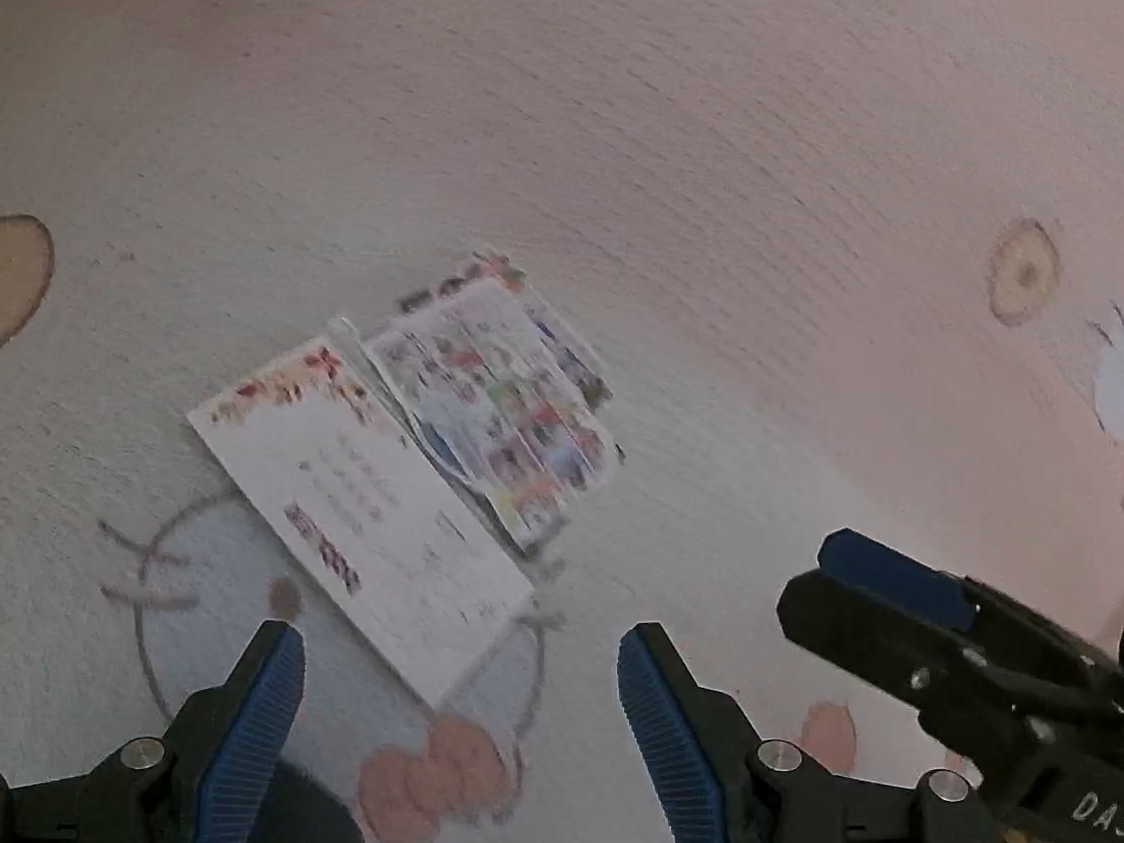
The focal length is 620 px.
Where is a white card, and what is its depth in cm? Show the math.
Pixel: (302, 435)
Edge pixels: (252, 375), (484, 654)
Span in pixels = sqrt((484 - 252)**2 + (654 - 375)**2) = 363 px
Real span ~ 10.4 cm
Depth = focal length * real span / span in pixels = 620 * 10.4 / 363 = 17.8 cm
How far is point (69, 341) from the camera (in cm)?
14.3
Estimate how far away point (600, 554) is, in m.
0.204
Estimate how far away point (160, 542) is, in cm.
14.4
